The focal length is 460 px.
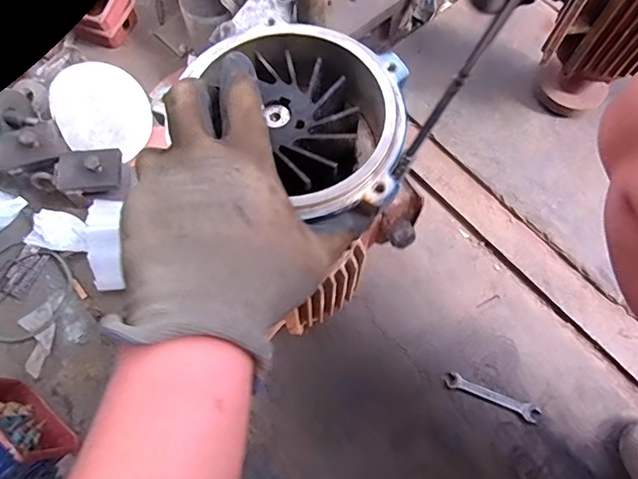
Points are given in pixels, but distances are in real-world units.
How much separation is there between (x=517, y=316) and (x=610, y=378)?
152mm

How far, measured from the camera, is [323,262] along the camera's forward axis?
0.28m

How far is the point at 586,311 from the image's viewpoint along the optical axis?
70.3 cm

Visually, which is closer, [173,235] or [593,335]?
[173,235]

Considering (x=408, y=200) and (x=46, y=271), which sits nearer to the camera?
(x=408, y=200)

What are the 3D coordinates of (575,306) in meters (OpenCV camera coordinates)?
(0.390, 0.101, 0.708)

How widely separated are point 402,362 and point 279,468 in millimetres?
226

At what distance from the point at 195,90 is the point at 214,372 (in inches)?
6.37

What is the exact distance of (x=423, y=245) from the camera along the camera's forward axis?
2.460ft

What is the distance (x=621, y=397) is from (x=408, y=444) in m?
0.32

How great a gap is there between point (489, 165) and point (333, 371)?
17.07 inches

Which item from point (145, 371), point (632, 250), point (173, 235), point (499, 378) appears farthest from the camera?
point (499, 378)

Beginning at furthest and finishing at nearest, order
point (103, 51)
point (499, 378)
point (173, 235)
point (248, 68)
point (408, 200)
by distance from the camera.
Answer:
point (103, 51) > point (499, 378) > point (408, 200) > point (248, 68) > point (173, 235)

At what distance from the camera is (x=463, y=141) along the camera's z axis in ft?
2.65

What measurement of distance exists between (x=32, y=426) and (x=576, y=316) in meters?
0.72

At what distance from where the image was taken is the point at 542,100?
0.83 m

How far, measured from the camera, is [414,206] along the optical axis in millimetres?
484

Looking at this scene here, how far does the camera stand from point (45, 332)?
699mm

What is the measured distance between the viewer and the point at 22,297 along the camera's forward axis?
2.368 feet

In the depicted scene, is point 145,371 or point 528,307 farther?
point 528,307

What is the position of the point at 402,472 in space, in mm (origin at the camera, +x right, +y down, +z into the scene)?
(113, 316, 631)

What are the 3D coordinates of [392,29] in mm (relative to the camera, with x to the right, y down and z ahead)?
(142, -405, 897)

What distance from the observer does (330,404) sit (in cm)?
66.2
